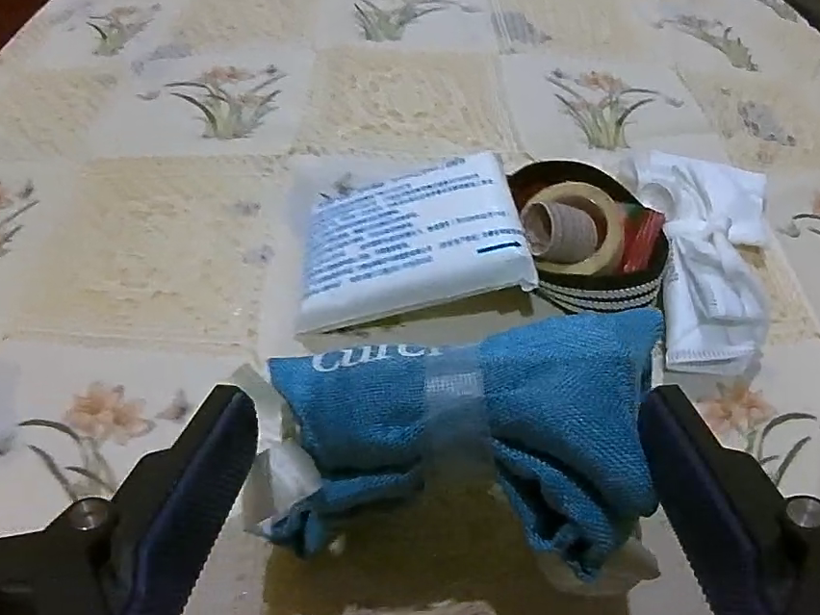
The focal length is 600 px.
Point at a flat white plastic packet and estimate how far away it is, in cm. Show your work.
Pixel: (409, 235)
Endpoints: (301, 262), (520, 218)
Size in pixels = sqrt((520 - 301)^2 + (262 - 218)^2) = 223 px
Actual size ≈ 7.6 cm
Distance from the camera = focal length * actual size / size in pixels = 600 * 7.6 / 223 = 20.4 cm
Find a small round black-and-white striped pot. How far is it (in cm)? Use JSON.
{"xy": [598, 291], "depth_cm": 19.3}
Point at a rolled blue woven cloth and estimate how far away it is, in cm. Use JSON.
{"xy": [475, 411], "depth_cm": 12.0}
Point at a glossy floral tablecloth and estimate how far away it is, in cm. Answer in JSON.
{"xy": [111, 230], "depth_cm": 22.2}
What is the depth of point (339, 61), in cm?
32.1
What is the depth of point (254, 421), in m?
0.113
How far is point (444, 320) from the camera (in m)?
0.205
